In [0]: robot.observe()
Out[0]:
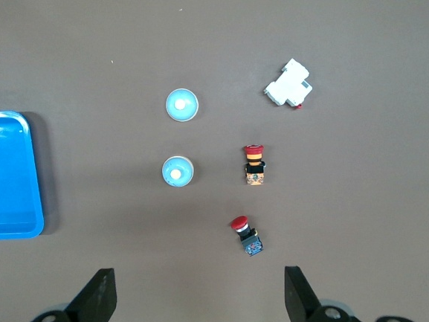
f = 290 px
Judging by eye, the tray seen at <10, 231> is 617 mm from the camera.
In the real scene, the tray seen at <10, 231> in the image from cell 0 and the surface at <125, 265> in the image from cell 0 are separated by 258 mm, point to point.
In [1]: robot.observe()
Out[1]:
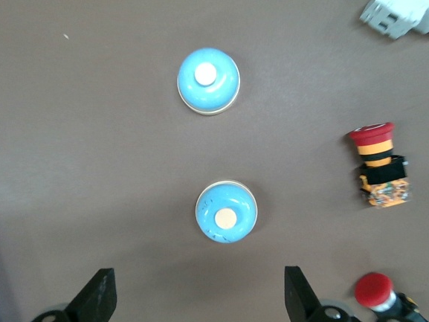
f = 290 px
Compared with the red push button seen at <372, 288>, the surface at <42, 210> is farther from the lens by 49 mm.
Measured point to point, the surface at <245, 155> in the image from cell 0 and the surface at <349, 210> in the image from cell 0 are 249 mm apart.
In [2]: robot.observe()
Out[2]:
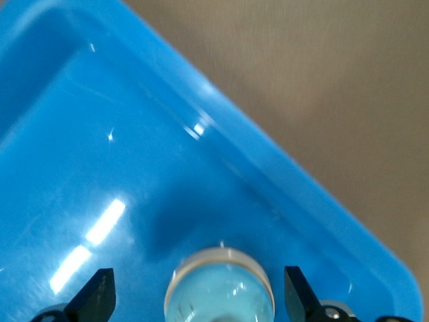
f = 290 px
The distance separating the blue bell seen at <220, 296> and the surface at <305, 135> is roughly 102 mm.
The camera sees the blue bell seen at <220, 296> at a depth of 144 mm.
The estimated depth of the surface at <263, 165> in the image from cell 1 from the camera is 301 mm.
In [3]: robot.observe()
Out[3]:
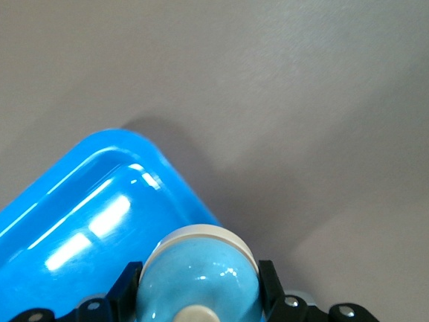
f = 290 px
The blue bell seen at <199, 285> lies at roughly 116 mm from the camera.
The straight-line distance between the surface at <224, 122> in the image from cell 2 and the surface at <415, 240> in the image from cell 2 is 142 mm.
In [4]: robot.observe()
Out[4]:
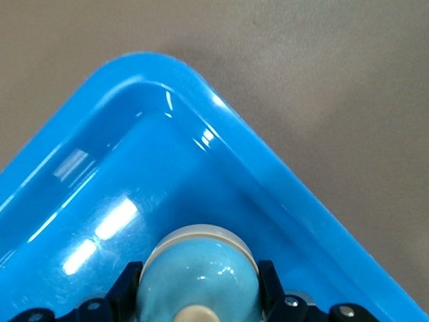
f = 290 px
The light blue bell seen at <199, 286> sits 113 mm from the camera.
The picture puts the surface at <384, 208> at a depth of 162 mm.
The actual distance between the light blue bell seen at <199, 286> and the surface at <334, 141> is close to 107 mm.
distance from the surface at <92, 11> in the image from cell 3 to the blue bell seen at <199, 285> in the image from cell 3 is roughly 201 mm
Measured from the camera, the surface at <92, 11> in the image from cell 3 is 209 mm away.
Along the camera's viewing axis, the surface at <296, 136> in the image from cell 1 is 296 mm out.
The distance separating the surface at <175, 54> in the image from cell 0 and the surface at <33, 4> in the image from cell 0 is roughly 287 mm.
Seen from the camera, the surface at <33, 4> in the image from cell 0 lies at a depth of 562 mm.
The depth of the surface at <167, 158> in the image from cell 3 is 215 mm.
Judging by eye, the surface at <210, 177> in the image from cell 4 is 162 mm from the camera.
